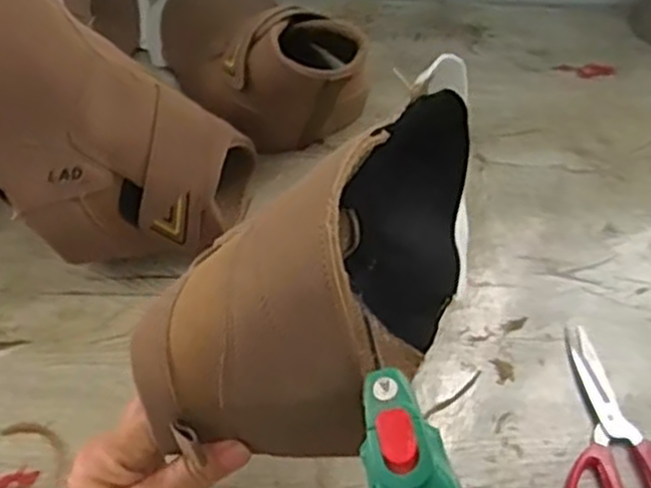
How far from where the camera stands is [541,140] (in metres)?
0.762

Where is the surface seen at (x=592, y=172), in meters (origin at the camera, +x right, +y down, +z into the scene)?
(0.246, -0.067, 0.736)

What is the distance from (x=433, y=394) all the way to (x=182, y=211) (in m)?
0.222

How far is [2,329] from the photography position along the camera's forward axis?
55.0 centimetres

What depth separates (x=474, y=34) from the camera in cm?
86.1

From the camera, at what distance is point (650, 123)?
79.7 centimetres

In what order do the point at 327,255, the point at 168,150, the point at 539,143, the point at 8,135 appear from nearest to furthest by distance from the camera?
1. the point at 327,255
2. the point at 8,135
3. the point at 168,150
4. the point at 539,143

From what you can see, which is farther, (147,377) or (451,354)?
(451,354)

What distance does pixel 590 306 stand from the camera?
0.636 meters

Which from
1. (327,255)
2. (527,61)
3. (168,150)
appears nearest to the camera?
(327,255)

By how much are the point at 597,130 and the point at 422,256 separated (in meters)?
0.379

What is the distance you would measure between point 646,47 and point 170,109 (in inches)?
23.27

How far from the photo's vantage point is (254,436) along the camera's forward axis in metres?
0.369

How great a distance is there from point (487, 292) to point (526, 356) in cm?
6.1

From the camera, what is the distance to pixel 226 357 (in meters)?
0.342

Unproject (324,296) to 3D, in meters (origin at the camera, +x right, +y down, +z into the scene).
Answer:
(0.000, 0.022, 0.325)

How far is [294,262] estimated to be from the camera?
329mm

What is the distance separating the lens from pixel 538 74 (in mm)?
833

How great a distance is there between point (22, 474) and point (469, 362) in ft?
1.045

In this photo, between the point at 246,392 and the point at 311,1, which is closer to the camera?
the point at 246,392

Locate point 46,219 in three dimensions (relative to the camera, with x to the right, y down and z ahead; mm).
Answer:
(-191, -17, 527)

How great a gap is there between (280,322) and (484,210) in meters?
0.401

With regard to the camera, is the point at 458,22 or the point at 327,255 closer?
the point at 327,255
